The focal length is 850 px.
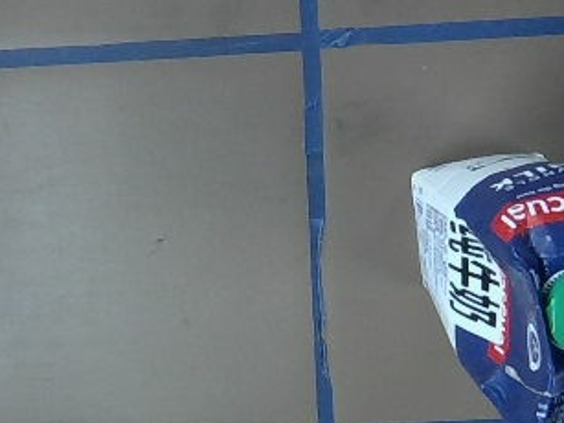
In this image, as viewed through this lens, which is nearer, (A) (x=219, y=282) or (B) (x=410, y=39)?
(B) (x=410, y=39)

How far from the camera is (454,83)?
1.561 ft

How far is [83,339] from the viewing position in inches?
20.38

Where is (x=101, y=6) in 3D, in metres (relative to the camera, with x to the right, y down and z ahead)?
(-0.098, -0.112, 0.472)

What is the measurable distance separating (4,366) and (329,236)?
0.215m

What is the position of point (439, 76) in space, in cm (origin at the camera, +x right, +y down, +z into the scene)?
(8.8, -7.5, 47.5)

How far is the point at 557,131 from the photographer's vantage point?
1.577 ft

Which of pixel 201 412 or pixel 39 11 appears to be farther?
pixel 201 412

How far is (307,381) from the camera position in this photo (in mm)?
520

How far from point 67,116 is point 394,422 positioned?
0.267 m

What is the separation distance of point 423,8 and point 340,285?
0.541 feet

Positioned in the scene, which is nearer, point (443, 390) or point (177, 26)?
point (177, 26)

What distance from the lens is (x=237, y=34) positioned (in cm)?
47.3

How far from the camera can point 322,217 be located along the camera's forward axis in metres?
0.496

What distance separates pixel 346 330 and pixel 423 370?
0.054m

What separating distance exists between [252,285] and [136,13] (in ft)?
0.552

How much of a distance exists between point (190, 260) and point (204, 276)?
13mm

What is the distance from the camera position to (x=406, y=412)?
1.717ft

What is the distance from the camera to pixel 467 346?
15.09 inches

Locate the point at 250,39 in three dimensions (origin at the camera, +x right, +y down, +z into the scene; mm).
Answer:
(-17, -95, 474)

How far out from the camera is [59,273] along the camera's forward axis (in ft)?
1.667
